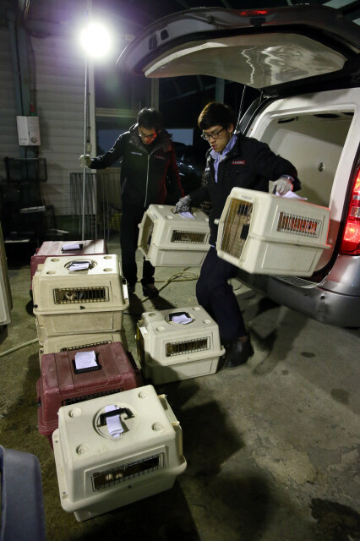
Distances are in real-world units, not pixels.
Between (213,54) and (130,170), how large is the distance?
1656 millimetres

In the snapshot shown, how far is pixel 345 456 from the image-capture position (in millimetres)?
1995

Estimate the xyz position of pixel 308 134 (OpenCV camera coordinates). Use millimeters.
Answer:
(1502, -1581, 3975)

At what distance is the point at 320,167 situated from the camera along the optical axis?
4297 mm

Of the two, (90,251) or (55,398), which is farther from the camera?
(90,251)

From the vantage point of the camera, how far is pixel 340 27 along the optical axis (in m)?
1.90

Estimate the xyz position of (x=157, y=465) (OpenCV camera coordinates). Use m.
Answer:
(-0.10, 0.90, 1.57)

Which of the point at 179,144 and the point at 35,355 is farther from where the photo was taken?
the point at 179,144

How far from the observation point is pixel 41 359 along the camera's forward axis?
200 centimetres

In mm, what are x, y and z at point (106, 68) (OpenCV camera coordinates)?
(-1576, -4313, 7266)

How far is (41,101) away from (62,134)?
616 mm

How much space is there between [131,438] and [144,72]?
8.10ft

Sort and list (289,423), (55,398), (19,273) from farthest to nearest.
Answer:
(19,273)
(289,423)
(55,398)

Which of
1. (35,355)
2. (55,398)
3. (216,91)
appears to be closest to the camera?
(55,398)

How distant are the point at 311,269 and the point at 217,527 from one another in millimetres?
1587

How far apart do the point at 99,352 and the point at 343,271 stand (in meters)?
1.66

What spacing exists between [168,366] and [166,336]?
0.80 feet

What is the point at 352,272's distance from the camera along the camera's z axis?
2.23m

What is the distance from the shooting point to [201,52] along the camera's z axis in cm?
219

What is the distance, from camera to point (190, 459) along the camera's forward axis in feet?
6.38

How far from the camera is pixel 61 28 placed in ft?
19.1

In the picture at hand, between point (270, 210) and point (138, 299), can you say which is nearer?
point (270, 210)

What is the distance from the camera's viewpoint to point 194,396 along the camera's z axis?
2.43 meters
